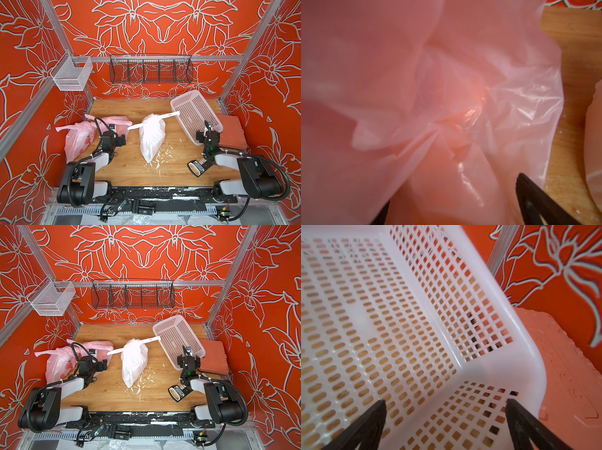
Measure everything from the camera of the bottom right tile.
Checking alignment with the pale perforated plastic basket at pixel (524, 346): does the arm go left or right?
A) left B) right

B) right

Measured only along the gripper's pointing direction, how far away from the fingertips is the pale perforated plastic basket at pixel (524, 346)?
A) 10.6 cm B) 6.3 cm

B) 6.3 cm

